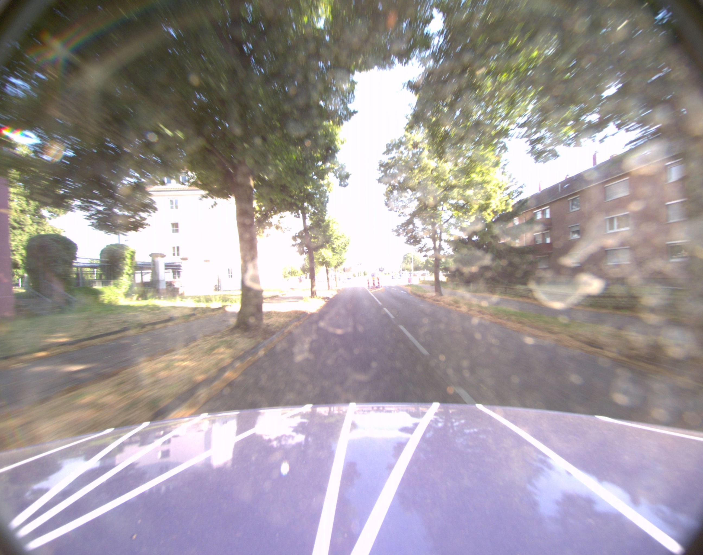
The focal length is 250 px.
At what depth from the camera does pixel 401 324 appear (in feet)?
28.1

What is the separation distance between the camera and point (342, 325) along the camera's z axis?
8.88 metres

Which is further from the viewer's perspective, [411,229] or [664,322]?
[411,229]

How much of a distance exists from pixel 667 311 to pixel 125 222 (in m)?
17.8

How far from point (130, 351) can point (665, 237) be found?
30.0 meters

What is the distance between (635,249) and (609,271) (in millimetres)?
2682

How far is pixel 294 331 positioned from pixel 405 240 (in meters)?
11.4

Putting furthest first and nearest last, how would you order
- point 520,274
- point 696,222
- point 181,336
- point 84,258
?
point 520,274, point 84,258, point 181,336, point 696,222

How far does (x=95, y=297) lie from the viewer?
14312 mm

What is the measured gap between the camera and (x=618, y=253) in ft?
67.8

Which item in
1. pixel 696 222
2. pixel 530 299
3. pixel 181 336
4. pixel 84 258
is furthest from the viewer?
pixel 84 258

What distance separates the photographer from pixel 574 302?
11.5 meters

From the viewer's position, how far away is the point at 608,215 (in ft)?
69.8

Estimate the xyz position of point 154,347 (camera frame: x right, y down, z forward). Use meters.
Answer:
(-4.78, 1.61, 5.95)

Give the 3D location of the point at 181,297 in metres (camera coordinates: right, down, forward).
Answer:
(-14.89, 1.46, 21.46)

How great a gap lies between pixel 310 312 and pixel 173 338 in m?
5.77

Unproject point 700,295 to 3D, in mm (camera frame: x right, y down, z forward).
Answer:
(5277, 234, 3748)

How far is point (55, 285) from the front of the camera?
41.3 ft

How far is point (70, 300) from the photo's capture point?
1313cm

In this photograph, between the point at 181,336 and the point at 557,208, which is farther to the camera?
the point at 557,208

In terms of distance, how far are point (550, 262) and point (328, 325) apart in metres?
30.1

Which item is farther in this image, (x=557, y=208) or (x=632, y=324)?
(x=557, y=208)

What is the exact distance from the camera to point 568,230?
25.3 m
